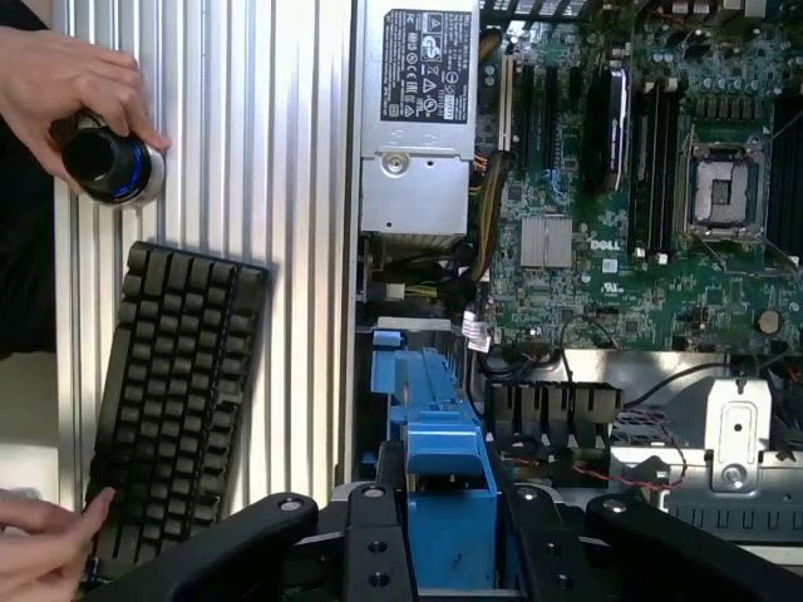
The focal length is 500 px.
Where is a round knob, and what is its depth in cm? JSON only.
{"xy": [111, 162], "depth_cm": 39.9}
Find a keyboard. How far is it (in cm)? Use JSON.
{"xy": [175, 400], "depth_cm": 43.4}
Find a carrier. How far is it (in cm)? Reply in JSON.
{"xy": [442, 484], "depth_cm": 11.5}
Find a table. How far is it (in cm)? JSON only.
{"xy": [301, 151], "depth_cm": 46.0}
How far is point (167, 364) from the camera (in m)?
0.433
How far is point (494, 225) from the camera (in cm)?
36.1
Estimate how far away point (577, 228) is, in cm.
43.8
